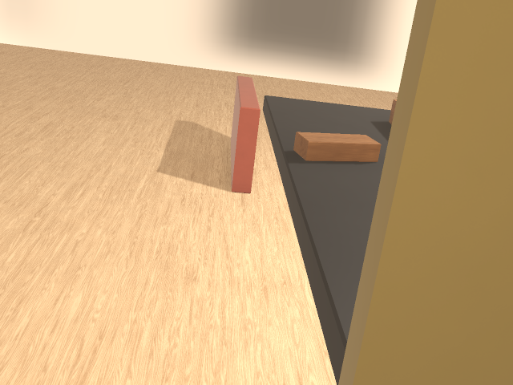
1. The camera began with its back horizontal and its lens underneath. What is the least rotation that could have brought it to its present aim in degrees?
69°
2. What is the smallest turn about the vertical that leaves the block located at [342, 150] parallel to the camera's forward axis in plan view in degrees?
70°
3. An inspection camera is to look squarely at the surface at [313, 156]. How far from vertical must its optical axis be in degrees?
89°
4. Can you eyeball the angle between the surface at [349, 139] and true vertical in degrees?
88°
